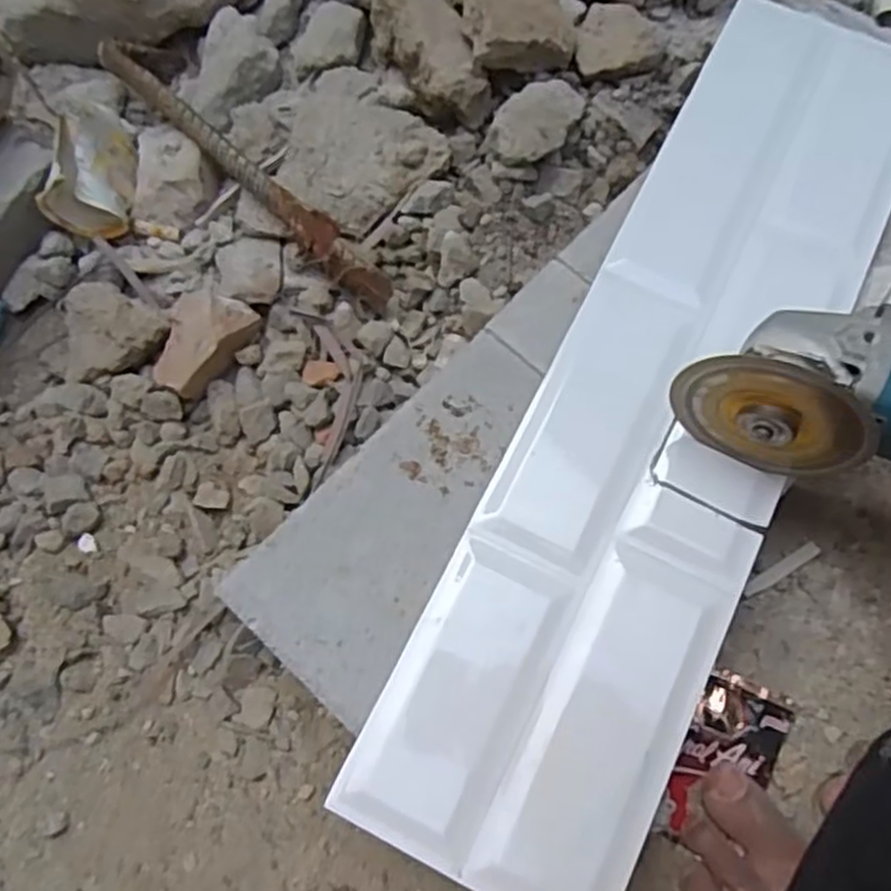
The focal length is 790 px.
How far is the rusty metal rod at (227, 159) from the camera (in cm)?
57.3
